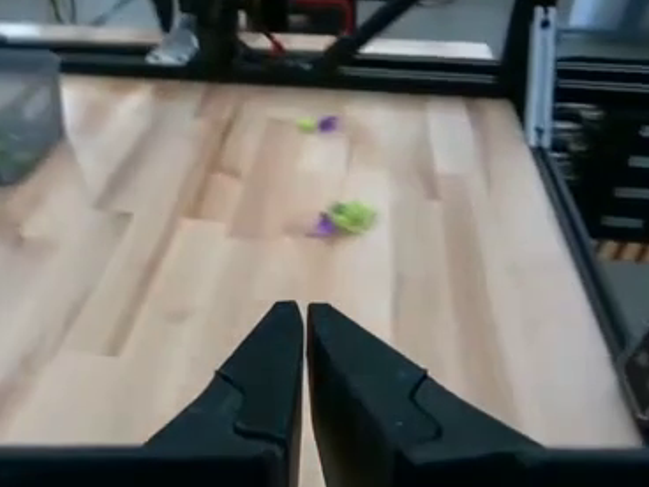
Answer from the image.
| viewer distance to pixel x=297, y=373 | 8 cm |
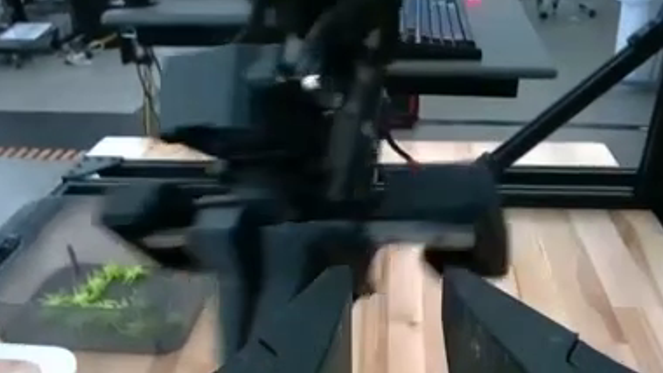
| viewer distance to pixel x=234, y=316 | 24 cm |
